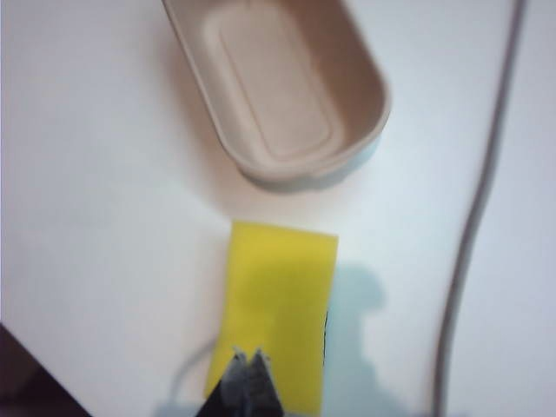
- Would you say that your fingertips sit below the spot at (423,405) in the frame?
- no
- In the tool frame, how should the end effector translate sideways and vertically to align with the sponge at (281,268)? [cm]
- right by 0.5 centimetres, down by 7.9 centimetres
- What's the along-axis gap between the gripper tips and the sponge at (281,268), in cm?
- approximately 12.7 centimetres
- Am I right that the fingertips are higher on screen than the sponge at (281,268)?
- no
